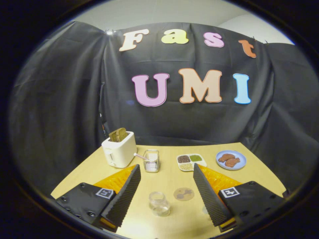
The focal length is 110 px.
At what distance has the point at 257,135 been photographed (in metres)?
0.710

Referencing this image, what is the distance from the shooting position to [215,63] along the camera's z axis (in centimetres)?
68.3

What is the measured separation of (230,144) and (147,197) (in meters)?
0.696

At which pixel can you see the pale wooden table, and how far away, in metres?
[254, 172], 0.327 metres

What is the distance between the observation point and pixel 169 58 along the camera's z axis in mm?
730

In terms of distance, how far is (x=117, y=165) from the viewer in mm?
484

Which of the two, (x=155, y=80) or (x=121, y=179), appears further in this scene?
(x=155, y=80)

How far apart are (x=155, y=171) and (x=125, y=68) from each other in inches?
35.33

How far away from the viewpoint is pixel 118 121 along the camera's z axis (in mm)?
917

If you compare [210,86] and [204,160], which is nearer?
[204,160]

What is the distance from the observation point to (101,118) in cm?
89.5

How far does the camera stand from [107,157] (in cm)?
48.0

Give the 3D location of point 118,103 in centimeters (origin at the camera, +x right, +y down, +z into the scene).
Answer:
(-35.0, -16.2, 88.0)

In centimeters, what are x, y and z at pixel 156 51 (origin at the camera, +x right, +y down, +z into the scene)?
(-4.6, -64.2, 73.1)

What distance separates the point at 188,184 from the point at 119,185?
0.413 m

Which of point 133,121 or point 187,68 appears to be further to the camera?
point 133,121

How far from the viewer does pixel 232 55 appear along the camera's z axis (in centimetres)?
63.0

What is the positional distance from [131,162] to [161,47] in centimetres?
99.3
